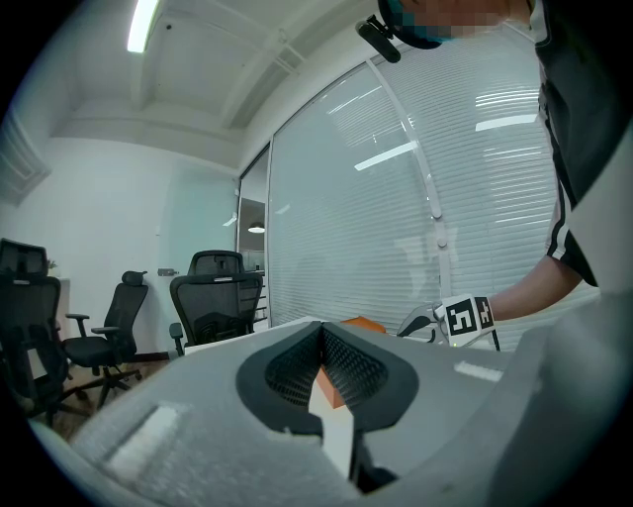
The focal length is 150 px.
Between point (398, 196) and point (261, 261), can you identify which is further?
point (261, 261)

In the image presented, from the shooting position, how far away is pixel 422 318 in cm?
26.8

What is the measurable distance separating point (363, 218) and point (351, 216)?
6.1 cm

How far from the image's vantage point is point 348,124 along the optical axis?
686mm

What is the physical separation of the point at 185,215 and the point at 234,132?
5.368ft

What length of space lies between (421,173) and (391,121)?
0.33 meters

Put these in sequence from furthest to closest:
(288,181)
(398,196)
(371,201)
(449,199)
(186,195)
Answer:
(186,195) → (288,181) → (371,201) → (398,196) → (449,199)

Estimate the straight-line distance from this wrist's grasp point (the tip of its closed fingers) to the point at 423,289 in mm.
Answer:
506

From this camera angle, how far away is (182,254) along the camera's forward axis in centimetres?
130.6

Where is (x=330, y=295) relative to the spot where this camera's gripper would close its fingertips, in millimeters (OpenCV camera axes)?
(59, 168, 612)

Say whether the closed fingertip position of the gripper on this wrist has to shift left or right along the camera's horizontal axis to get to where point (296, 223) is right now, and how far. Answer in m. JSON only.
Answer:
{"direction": "left", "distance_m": 0.141}

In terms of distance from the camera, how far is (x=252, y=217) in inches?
74.89

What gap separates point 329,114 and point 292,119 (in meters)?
0.50

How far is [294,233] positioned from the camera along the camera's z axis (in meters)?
0.93

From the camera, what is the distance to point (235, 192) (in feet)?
5.92

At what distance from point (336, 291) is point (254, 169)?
1.82 meters

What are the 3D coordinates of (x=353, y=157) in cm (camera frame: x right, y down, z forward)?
(18.0, -46.5, 66.6)

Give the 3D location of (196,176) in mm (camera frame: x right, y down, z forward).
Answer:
(-1486, -913, 1427)

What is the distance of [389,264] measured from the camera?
1.784 ft

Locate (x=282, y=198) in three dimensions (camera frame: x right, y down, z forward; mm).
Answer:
(-255, -383, 1040)

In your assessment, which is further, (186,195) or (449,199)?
(186,195)

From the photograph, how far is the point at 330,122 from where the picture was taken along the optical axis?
774mm

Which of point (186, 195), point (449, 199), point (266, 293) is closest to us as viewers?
point (449, 199)

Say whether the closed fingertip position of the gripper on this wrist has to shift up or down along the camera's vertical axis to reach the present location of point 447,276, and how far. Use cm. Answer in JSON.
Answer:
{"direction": "down", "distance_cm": 3.0}

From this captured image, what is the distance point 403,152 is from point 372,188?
8.13 inches

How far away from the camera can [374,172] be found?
59.4 centimetres

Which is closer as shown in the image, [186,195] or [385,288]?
[385,288]
